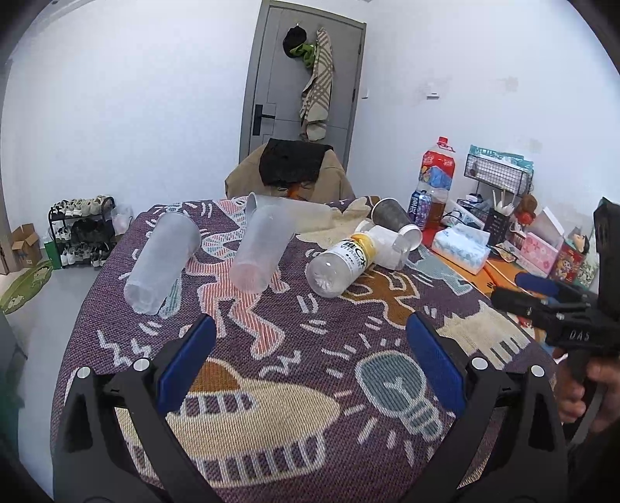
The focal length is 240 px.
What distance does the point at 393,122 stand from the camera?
1.347 meters

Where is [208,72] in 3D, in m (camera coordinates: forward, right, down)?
(1.214, -0.710, -1.233)

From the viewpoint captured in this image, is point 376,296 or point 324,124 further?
point 324,124

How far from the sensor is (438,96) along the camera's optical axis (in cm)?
95.5

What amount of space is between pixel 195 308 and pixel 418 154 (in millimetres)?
1353

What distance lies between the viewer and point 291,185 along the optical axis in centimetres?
107.0

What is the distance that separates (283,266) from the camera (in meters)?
0.400

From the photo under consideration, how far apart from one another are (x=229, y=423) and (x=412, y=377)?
0.198m

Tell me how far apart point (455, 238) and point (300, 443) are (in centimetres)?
53.5

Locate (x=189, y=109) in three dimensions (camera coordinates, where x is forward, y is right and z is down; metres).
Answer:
(1.309, -0.842, -0.973)

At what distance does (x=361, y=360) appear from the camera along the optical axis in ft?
0.798

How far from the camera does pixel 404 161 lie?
1313 mm

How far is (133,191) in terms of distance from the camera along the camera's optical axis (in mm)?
1406

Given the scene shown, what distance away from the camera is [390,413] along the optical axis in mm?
184

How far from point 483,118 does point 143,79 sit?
206.7 centimetres

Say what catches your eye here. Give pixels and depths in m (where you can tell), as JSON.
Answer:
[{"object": "patterned cloth", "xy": [302, 348], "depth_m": 0.252}, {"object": "frosted plastic cup", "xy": [163, 263], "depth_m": 0.282}, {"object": "clear labelled bottle", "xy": [345, 263]}, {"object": "grey paper cup", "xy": [397, 221], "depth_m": 0.513}]

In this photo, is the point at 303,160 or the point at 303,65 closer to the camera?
the point at 303,160

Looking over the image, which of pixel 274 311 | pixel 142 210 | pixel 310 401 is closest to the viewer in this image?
pixel 310 401
